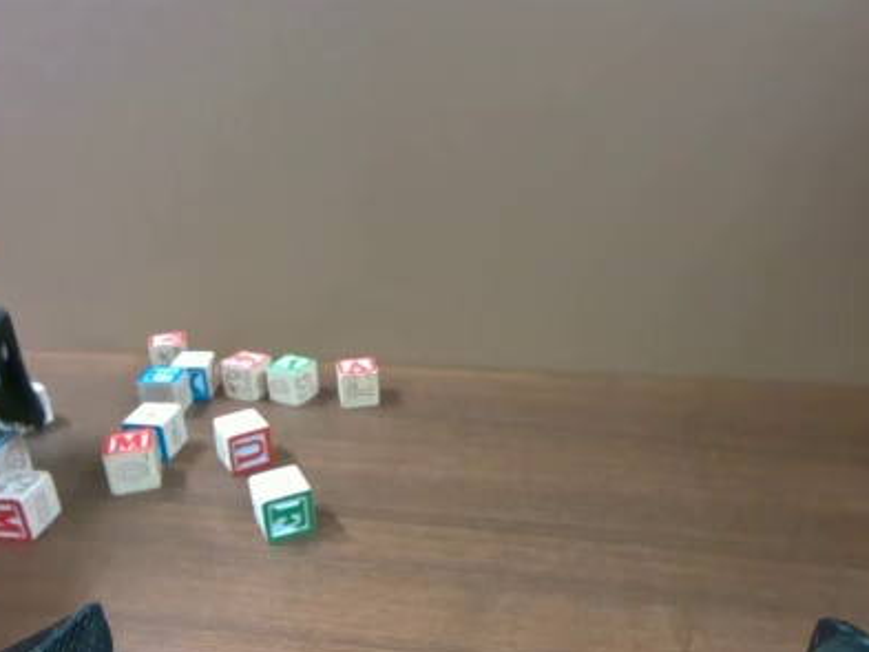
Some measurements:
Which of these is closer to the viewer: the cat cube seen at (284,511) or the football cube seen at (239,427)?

cat cube

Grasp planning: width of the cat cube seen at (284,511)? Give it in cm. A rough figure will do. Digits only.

3

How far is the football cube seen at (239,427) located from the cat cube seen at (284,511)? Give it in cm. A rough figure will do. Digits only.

9

